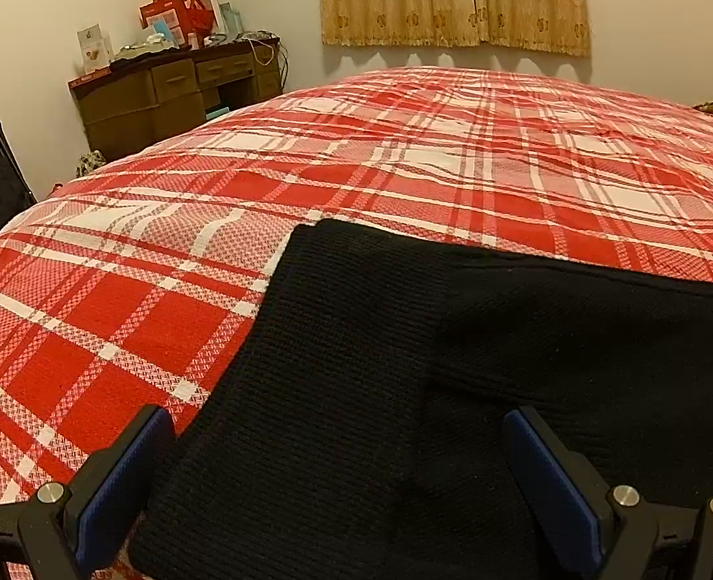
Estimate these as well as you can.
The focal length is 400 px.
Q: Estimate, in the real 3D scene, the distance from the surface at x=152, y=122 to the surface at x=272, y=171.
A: 1.514m.
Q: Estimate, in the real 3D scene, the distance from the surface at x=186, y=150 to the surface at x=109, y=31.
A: 2.012m.
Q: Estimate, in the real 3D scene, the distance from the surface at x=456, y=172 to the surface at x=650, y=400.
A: 0.208m.
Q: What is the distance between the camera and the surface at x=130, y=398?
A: 0.109m.
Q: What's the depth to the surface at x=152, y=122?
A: 1.384m.
